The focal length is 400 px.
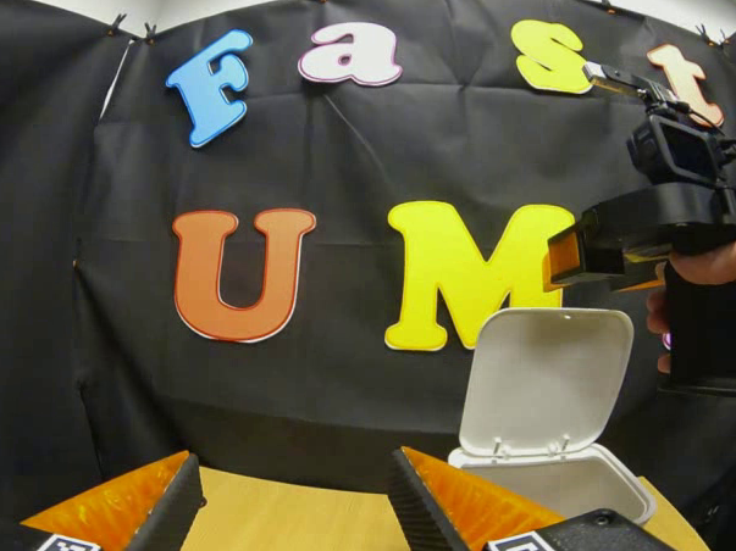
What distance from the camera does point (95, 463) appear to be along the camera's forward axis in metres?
0.617

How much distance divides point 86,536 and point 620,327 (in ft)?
1.449

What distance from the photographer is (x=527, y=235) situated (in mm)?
648

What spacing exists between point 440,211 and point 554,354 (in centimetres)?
37.8

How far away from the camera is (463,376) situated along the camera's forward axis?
0.641m

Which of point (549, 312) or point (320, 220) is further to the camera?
point (320, 220)

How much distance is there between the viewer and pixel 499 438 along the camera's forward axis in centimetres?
37.5

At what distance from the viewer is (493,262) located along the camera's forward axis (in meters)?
0.650

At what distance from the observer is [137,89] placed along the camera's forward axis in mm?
751

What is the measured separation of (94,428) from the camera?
2.102 feet

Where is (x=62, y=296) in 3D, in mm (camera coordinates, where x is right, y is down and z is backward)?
(-624, 42, -625)

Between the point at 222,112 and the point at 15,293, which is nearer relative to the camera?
the point at 15,293

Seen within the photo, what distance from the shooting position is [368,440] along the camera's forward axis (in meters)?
0.635

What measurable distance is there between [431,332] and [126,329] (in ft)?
1.972

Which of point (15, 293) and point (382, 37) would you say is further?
point (382, 37)

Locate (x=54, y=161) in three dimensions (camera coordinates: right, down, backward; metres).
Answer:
(-0.657, -0.300, -0.607)

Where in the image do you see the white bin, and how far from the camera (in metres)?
[585,485], 0.346 metres
